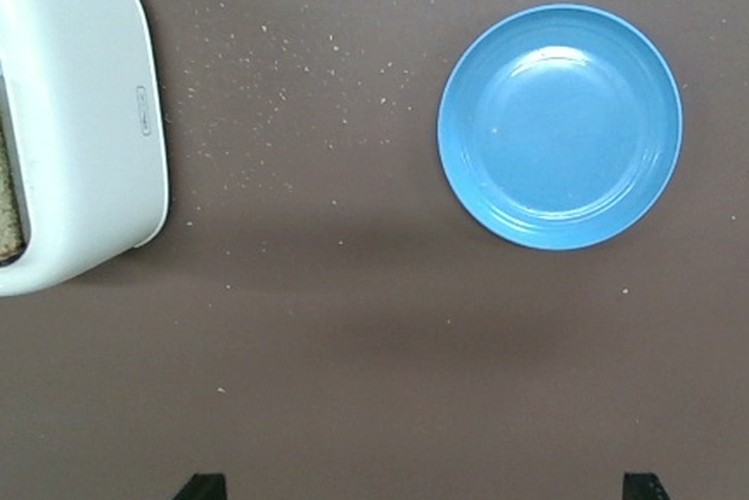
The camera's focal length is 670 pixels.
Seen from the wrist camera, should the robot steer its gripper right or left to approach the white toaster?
left
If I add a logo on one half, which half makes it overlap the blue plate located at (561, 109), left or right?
right
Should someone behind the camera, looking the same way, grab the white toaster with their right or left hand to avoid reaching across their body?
left
